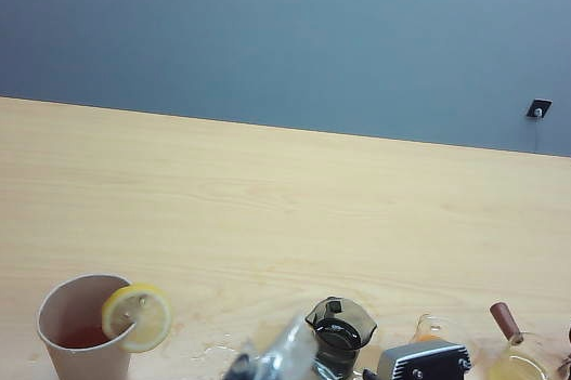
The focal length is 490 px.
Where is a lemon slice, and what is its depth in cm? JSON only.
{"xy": [139, 303], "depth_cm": 38.3}
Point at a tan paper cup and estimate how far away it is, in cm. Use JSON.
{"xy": [91, 370], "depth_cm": 37.6}
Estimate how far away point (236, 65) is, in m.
1.668
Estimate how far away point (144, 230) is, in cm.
58.9
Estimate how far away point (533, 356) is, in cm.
52.7
